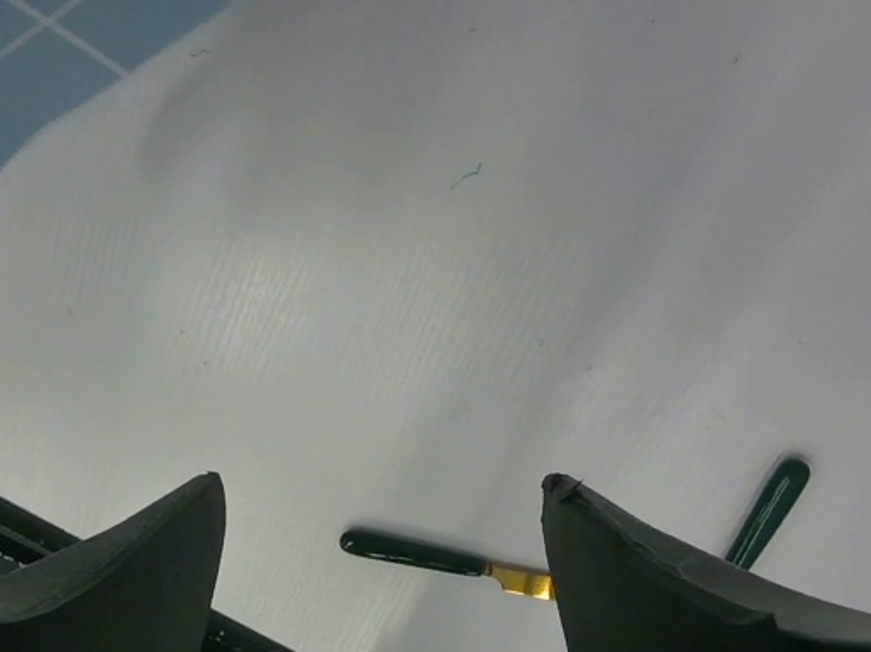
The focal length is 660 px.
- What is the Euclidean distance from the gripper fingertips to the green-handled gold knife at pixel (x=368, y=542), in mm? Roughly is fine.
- 235 mm
